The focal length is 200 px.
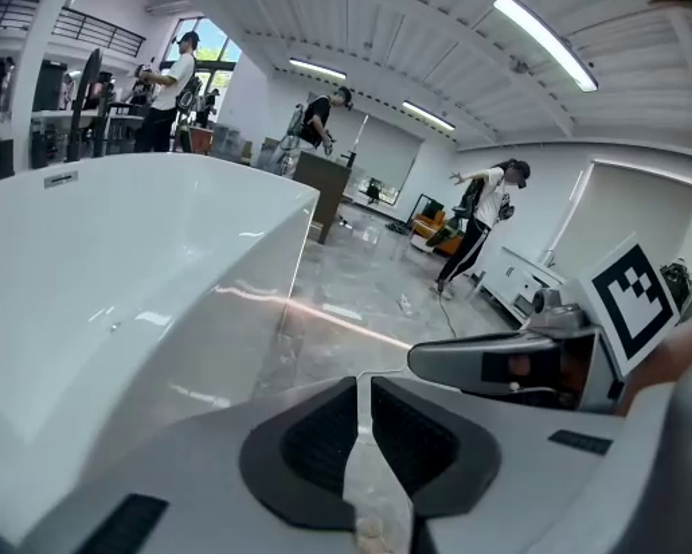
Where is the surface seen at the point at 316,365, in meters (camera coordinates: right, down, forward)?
(-0.118, 0.342, 0.753)

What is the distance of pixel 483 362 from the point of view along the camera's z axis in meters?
0.102

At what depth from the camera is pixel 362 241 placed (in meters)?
2.438

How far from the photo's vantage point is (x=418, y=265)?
245.3 cm

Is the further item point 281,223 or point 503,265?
point 503,265

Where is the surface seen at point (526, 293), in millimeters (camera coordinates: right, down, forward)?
(1817, 168, 1611)

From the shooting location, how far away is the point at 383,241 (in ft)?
9.485

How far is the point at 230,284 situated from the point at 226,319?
4.6 cm

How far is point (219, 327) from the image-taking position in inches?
7.83

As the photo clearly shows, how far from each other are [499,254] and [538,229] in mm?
712

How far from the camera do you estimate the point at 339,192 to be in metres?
1.666

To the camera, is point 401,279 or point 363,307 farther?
point 401,279

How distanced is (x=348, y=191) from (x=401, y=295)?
5.481 ft

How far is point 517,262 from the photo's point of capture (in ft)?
6.102

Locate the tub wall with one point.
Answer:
(100, 297)

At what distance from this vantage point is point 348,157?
1.834 m

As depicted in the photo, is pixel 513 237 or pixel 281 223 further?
pixel 513 237

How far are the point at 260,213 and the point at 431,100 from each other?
418.8 cm
